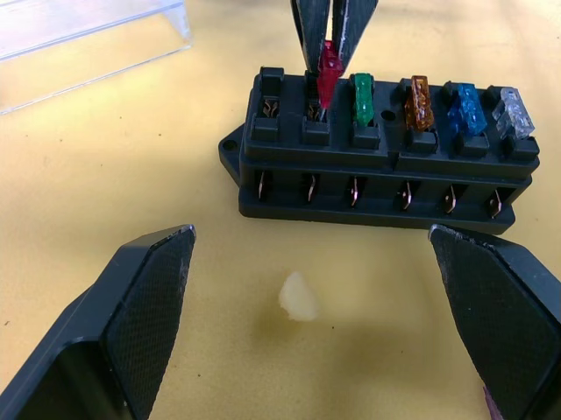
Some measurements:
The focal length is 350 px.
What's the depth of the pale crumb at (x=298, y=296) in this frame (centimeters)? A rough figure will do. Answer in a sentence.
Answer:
The distance from the camera to the pale crumb at (x=298, y=296) is 11 cm.
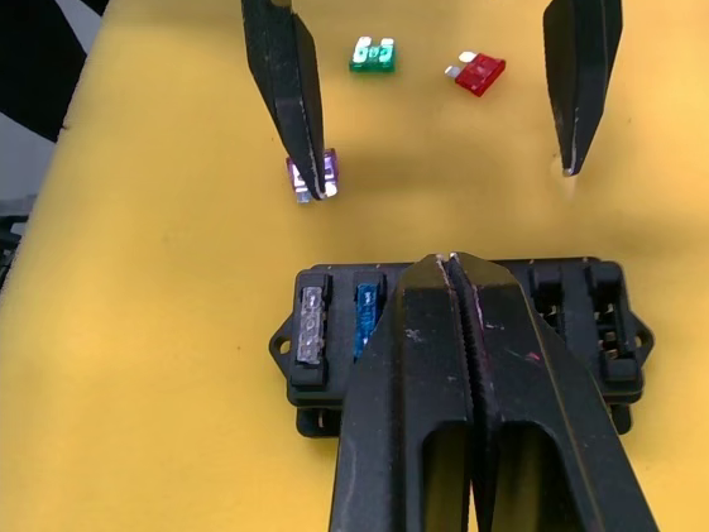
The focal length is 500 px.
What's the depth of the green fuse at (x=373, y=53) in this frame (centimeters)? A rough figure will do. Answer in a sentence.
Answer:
The distance from the camera to the green fuse at (x=373, y=53) is 20 cm.
